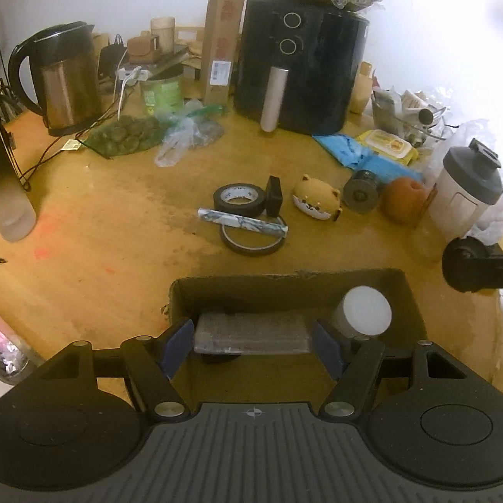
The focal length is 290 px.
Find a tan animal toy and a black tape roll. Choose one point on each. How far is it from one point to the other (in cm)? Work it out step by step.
Tan animal toy: pixel (315, 196), depth ≈ 38.3 cm
Black tape roll: pixel (224, 194), depth ≈ 40.3 cm
Difference across the image ≈ 12.5 cm
Depth difference = 40.3 − 38.3 = 2.0 cm
Distance = √(difference across the image² + depth difference²) = √(12.5² + 2.0²) = 12.7 cm
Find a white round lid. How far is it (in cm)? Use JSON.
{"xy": [366, 308], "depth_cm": 25.6}
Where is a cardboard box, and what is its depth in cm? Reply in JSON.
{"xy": [222, 21], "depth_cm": 43.7}
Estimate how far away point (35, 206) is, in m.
0.38
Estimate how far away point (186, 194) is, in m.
0.42
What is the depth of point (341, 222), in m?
0.42
